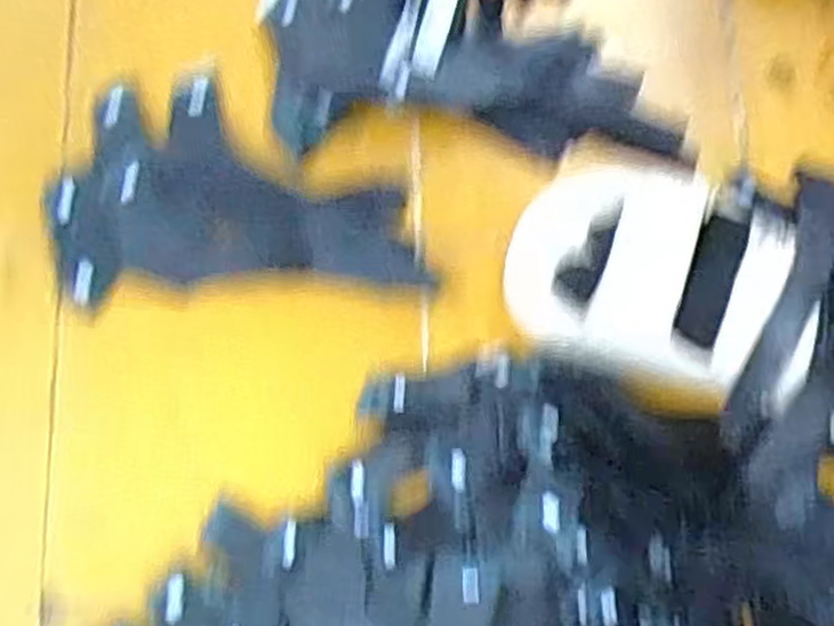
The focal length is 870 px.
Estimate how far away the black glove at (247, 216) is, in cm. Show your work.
Endpoints: (44, 211), (400, 191)
Actual span ≈ 20.4 cm
Apparent span = √((400 − 44)² + (211 − 191)²) = 357 px
Depth = focal length × actual span / apparent span = 870 × 20.4 / 357 = 49.7 cm
